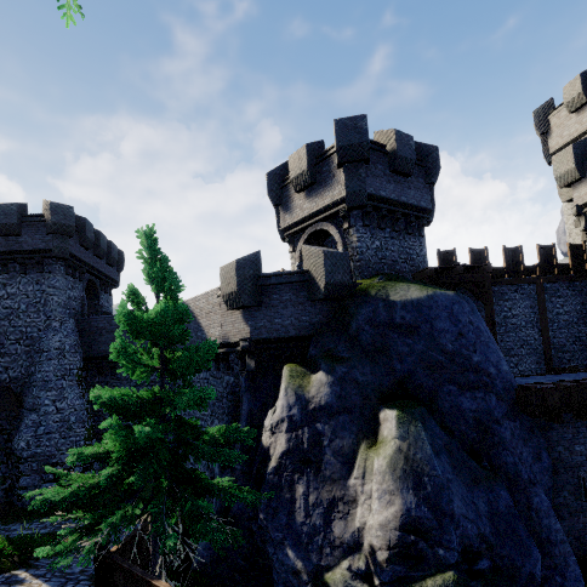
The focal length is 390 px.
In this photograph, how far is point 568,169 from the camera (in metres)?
22.0

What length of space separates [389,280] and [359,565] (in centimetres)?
1036

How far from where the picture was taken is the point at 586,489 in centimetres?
1330

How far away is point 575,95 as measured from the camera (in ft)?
87.4

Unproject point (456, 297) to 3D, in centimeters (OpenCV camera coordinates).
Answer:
(604, 22, 1496)

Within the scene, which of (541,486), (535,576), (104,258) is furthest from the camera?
(104,258)

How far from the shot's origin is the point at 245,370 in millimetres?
15384

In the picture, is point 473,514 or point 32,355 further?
point 32,355

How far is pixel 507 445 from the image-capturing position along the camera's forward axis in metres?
12.2

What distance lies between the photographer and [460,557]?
919 cm

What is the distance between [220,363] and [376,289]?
315 inches

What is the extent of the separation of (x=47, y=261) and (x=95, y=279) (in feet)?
18.4

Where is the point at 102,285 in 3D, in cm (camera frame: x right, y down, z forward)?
(-1496, -56, 2957)

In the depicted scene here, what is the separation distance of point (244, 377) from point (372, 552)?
25.5 ft

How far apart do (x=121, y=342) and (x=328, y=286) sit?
7.57 metres

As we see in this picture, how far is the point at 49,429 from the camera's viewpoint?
66.4ft

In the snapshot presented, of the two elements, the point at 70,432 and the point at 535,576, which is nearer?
the point at 535,576

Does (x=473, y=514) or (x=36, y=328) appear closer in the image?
(x=473, y=514)

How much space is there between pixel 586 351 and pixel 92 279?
31455 millimetres

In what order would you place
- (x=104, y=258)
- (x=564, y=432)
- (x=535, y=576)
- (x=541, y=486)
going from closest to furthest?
(x=535, y=576) < (x=541, y=486) < (x=564, y=432) < (x=104, y=258)

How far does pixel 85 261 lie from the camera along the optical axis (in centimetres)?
2558

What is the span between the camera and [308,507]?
1090cm

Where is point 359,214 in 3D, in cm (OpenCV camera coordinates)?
(281, -339, 1751)
